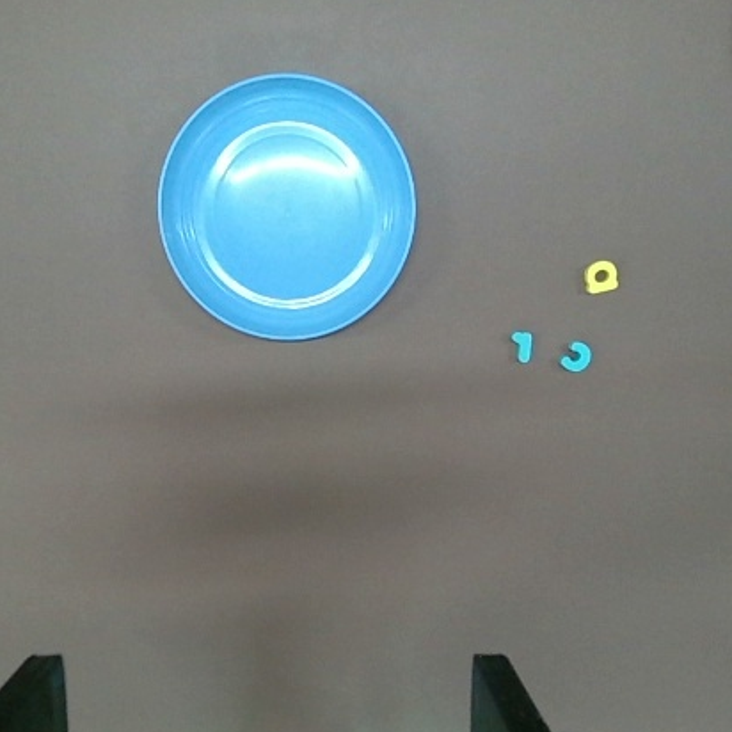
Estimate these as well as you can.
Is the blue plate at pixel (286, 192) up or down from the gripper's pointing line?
up
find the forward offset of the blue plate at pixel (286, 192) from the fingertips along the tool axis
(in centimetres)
40 cm
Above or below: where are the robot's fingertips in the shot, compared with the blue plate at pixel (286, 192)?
below
